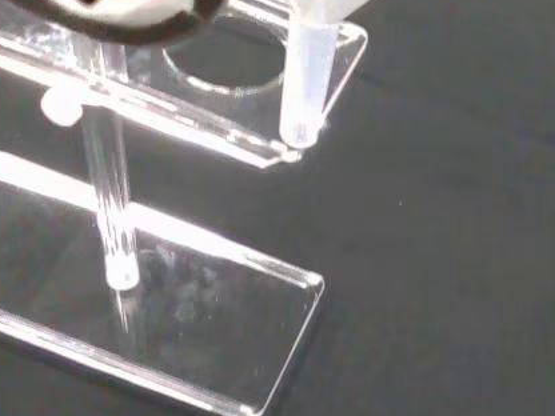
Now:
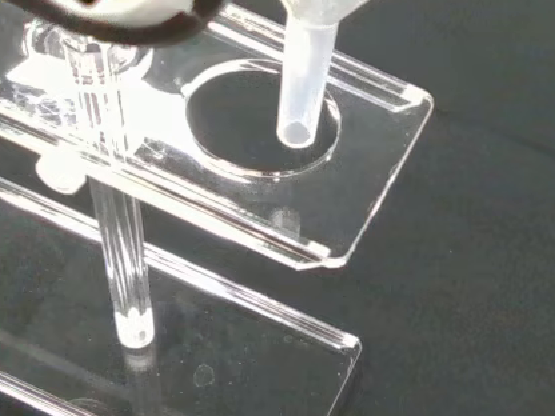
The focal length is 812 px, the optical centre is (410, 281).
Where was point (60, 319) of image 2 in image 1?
[53, 269]
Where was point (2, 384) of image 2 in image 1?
[3, 325]
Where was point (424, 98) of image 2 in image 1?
[361, 34]
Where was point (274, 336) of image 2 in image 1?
[245, 278]
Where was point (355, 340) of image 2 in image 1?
[319, 278]
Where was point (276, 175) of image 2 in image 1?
[241, 92]
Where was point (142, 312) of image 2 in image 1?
[127, 253]
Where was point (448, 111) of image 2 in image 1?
[393, 85]
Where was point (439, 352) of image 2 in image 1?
[394, 288]
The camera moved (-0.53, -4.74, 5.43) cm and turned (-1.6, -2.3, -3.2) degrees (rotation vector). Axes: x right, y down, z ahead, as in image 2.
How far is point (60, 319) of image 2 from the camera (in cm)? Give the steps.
Same point in image 1: (53, 269)
Lens distortion: small
Corrected for the turn = (53, 269) rotated by (1.6, 2.3, 3.2) degrees = (93, 228)
Disparity in y = 228 − 319 = -91 px
Pixels from centre = 228 − 281 = -53 px
Depth = (focal length × move down − pixels from centre × move ahead) / disparity = (812 × (-4.74) − (-53) × 5.43) / (-91) = (-3848.88 − (-287.79)) / (-91) = -3561.09 / (-91) = 39.1 cm
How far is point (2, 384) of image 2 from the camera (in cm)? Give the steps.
Same point in image 1: (3, 325)
Lens distortion: small
Corrected for the turn = (3, 325) rotated by (1.6, 2.3, 3.2) degrees = (42, 280)
Disparity in y = 280 − 384 = -104 px
Pixels from centre = 280 − 281 = -1 px
Depth = (focal length × move down − pixels from centre × move ahead) / disparity = (812 × (-4.74) − (-1) × 5.43) / (-104) = (-3848.88 − (-5.43)) / (-104) = -3843.45 / (-104) = 37.0 cm
